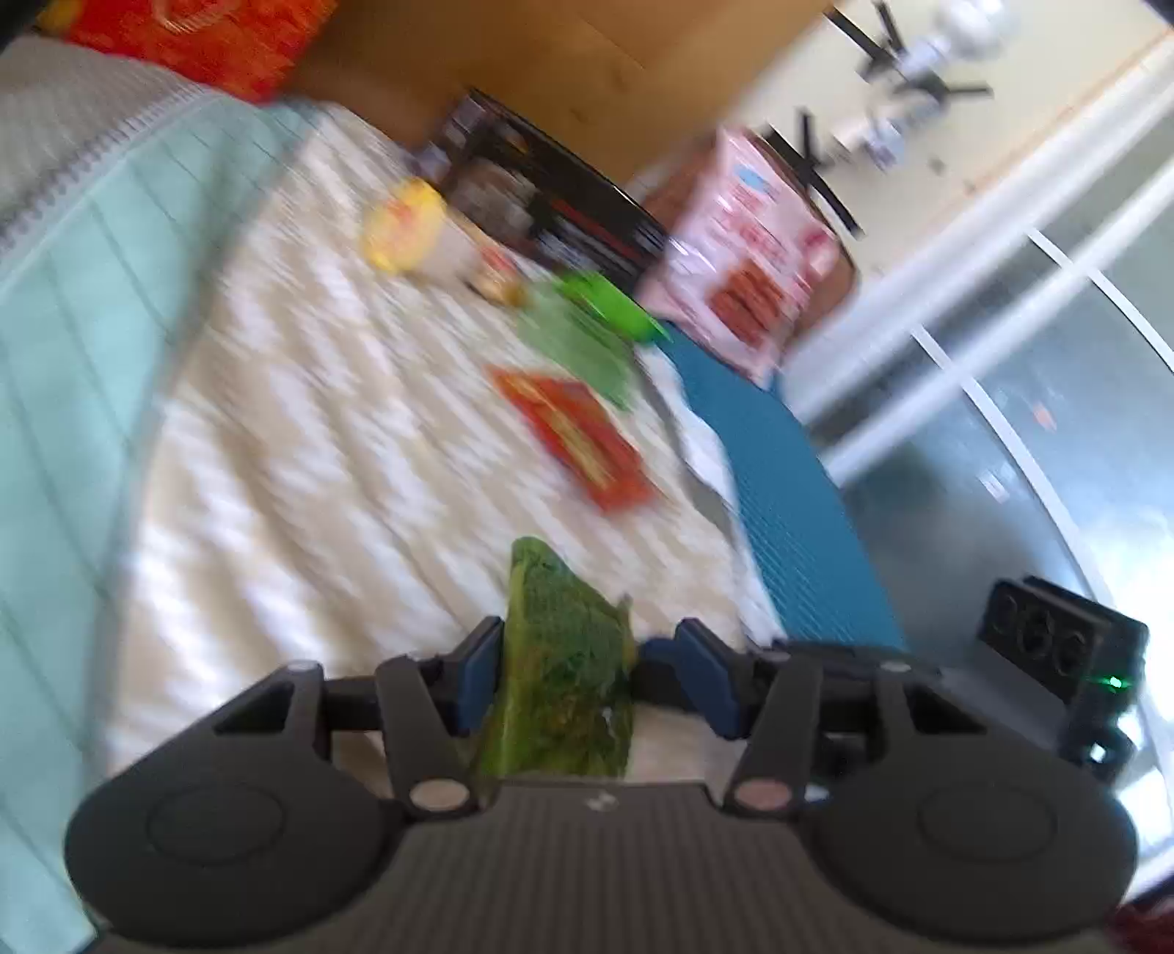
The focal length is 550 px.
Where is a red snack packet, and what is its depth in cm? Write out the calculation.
Position in the image: (572, 425)
Endpoints: (533, 375), (636, 505)
Size in the image = √((636 − 533)² + (505 − 375)²) = 166 px
Real size ≈ 8.2 cm
Depth = focal length × real size / size in the image = 550 × 8.2 / 166 = 27.2 cm
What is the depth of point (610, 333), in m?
0.323
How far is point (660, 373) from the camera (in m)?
0.407
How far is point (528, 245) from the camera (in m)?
0.377
